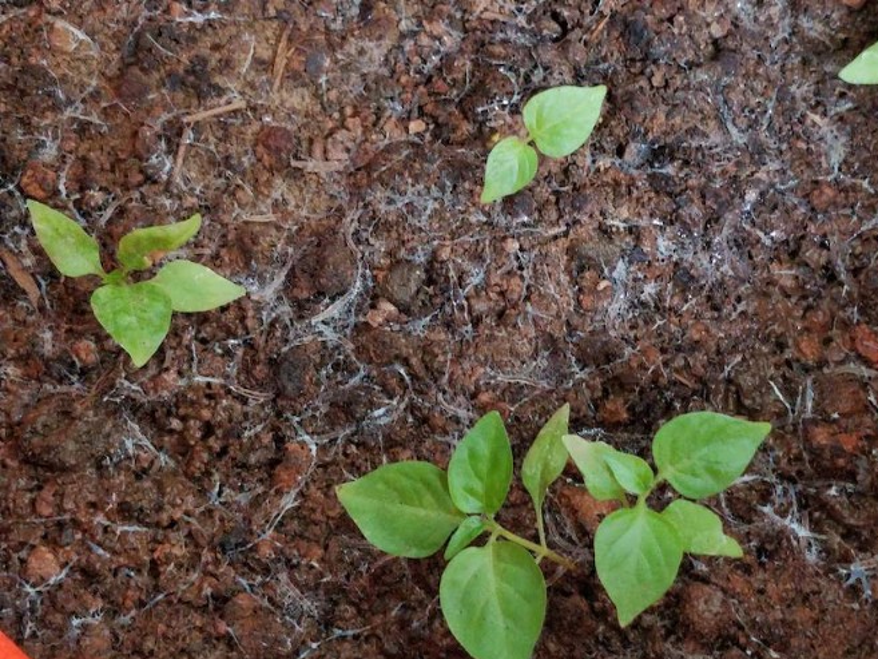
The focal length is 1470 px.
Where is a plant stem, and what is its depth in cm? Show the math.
Position in the image: (531, 546)
Edges: (487, 523), (575, 567)
Span in the image = sqrt((575 - 487)^2 + (567 - 523)^2) = 98 px
Physical span ≈ 2.5 cm
Distance = focal length * physical span / span in the image = 1470 * 2.5 / 98 = 37.5 cm
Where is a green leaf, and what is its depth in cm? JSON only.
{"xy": [496, 608], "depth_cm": 34.8}
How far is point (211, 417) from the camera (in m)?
0.39
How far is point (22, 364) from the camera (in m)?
0.39
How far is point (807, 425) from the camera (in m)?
0.38
